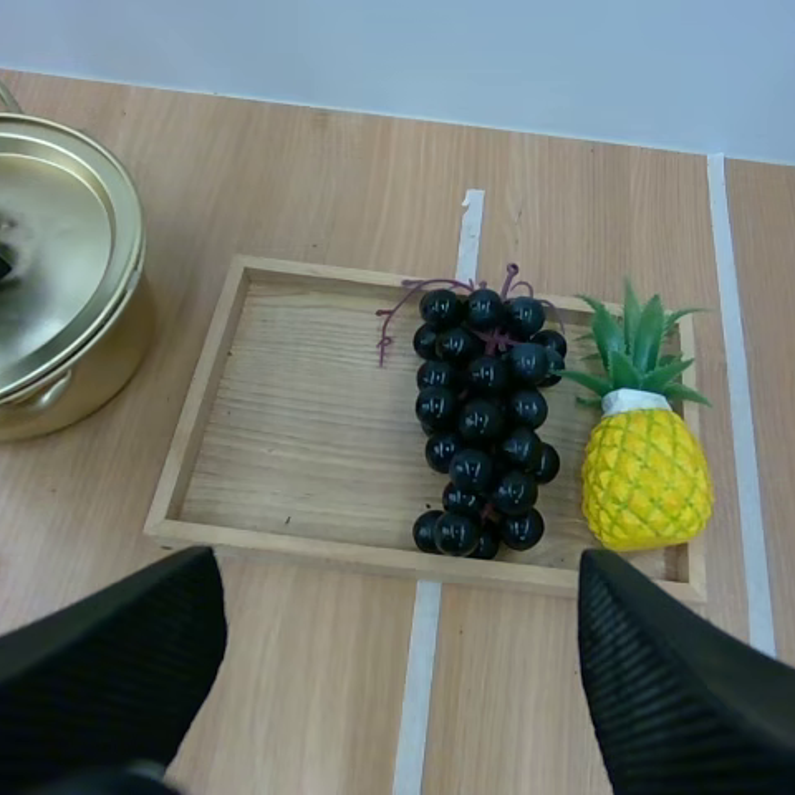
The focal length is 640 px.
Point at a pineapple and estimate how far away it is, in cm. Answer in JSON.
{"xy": [646, 481], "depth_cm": 27.4}
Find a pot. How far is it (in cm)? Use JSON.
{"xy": [43, 290], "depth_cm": 28.5}
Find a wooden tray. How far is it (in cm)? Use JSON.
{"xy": [297, 454], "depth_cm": 32.7}
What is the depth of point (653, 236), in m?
0.414
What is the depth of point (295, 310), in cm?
36.2
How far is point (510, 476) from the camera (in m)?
0.283
